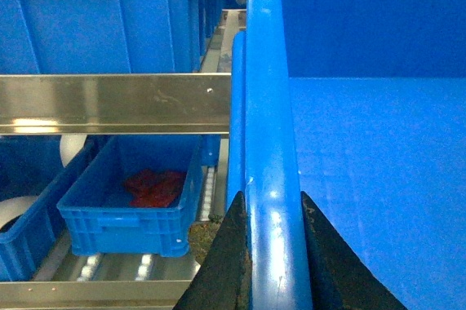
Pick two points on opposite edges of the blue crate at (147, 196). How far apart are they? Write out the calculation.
Physical size ≈ 34.7 cm
Endpoints: (64, 196), (199, 196)
Size in the image = 199 - 64 = 135 px
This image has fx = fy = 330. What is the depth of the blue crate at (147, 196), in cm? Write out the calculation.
Depth = focal length × physical size / size in the image = 330 × 34.7 / 135 = 84.8 cm
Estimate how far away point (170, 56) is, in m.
0.47
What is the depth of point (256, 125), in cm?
10.5
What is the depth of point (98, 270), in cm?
85.8
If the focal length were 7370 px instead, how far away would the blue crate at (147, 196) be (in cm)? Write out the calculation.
Depth = focal length × physical size / size in the image = 7370 × 34.7 / 135 = 1894.4 cm
